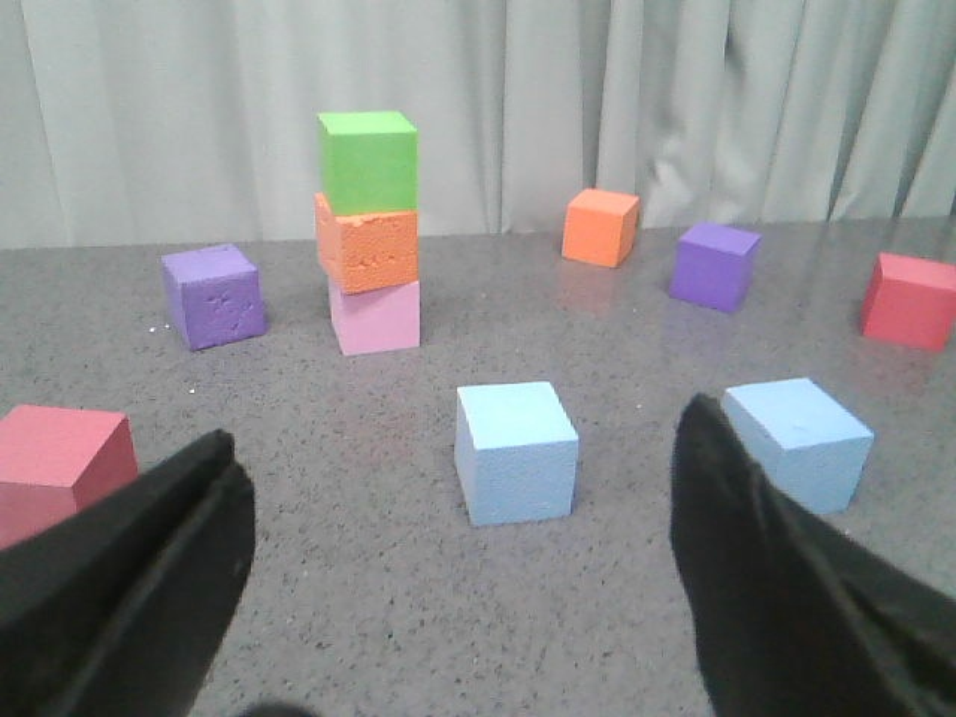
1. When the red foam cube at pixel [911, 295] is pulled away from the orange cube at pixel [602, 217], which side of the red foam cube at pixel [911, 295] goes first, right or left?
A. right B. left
A
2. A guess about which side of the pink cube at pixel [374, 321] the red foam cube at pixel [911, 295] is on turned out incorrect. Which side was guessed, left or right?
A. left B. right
A
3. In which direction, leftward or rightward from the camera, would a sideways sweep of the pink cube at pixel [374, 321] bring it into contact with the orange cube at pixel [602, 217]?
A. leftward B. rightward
B
